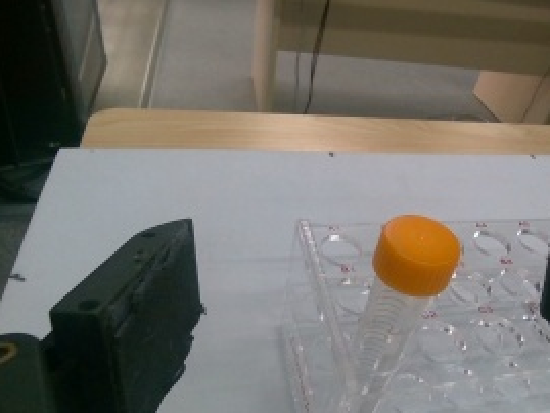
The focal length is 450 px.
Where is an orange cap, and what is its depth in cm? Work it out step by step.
Position in the image: (416, 256)
Opposite edges: (378, 243), (455, 269)
Size in pixels = sqrt((455 - 378)**2 + (269 - 243)**2) = 81 px
True size ~ 2.1 cm
Depth = focal length * true size / size in pixels = 450 * 2.1 / 81 = 11.7 cm
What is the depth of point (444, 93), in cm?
226.8
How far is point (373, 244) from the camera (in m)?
0.19
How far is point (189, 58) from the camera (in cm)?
210.7
